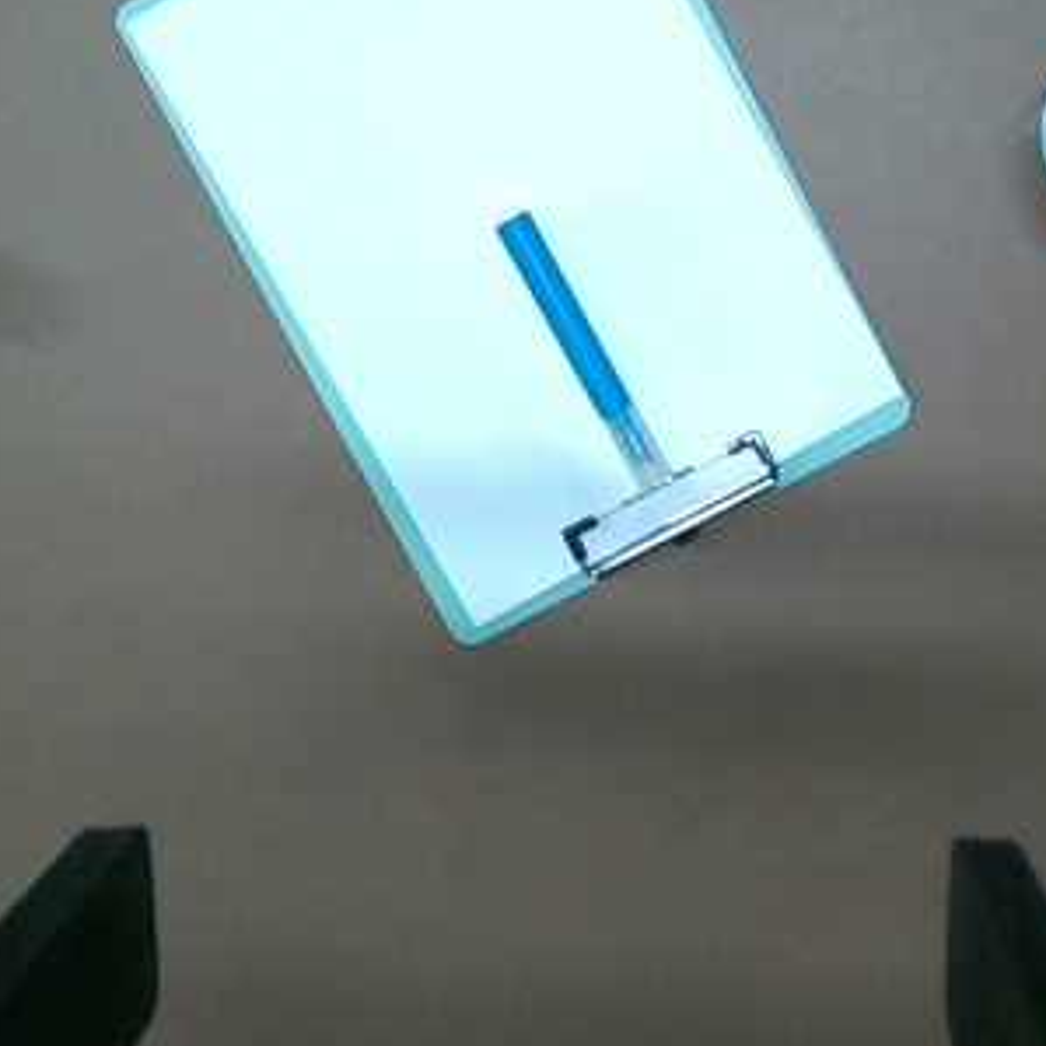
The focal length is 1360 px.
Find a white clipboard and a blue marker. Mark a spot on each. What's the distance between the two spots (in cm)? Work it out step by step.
White clipboard: pixel (400, 61), depth ≈ 56.7 cm
Blue marker: pixel (564, 323), depth ≈ 56.6 cm
Gap in the image plane ≈ 13.0 cm
Depth gap = 56.7 − 56.6 = 0.1 cm
Total distance = √(gap in the image plane² + depth gap²) = √(13.0² + 0.1²) = 13.0 cm
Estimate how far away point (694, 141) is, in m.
0.568
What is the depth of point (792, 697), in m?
0.595
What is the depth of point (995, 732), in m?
0.594
